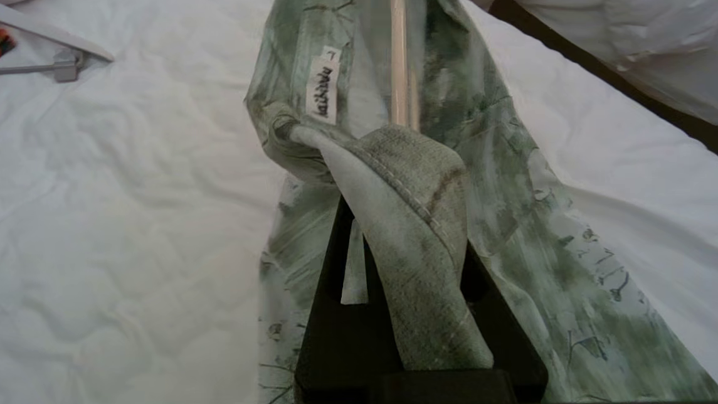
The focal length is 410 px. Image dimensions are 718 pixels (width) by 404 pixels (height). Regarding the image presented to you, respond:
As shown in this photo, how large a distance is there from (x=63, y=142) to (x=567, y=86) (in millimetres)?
629

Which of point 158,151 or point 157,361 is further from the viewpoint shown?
point 158,151

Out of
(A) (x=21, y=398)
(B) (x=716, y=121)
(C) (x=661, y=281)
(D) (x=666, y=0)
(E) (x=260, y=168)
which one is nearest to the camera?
(A) (x=21, y=398)

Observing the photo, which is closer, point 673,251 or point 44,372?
point 44,372

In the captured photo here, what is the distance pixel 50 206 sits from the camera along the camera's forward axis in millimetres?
438

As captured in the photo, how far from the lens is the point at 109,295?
386 mm

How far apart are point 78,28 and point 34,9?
0.096 m

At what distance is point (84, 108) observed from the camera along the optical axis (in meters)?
0.513

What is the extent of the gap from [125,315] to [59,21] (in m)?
0.507

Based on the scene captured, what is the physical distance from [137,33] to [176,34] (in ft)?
0.202

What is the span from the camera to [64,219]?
0.430 m

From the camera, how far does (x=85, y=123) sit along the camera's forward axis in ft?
1.639

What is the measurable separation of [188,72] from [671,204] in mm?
591

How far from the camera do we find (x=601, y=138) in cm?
46.5

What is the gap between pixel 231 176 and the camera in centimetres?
45.9

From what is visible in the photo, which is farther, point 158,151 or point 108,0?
point 108,0

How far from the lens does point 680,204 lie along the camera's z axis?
0.415 metres

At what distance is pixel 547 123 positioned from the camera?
0.475 m

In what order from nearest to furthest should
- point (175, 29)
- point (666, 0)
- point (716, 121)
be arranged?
point (175, 29) < point (666, 0) < point (716, 121)

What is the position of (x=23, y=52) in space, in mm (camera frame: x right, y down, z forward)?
(-488, -218, 574)

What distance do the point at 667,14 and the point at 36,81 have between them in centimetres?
106.9

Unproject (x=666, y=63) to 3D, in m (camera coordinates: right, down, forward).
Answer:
(0.643, -0.290, 0.856)

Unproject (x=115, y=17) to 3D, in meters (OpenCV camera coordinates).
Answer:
(-0.375, -0.284, 0.611)
